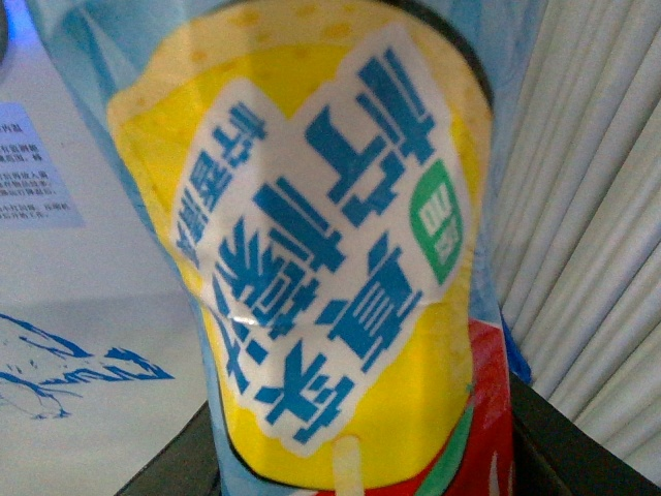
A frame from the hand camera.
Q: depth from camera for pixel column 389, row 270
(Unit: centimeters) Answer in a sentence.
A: Pixel column 389, row 270 has a depth from the camera of 6.0 cm.
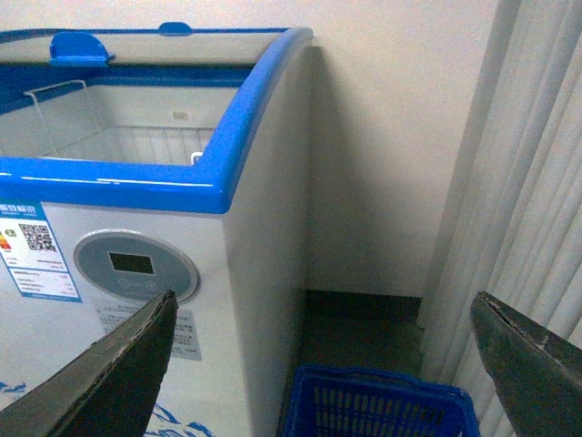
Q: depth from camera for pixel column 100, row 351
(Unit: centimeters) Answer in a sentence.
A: Pixel column 100, row 351 has a depth from the camera of 7.3 cm.
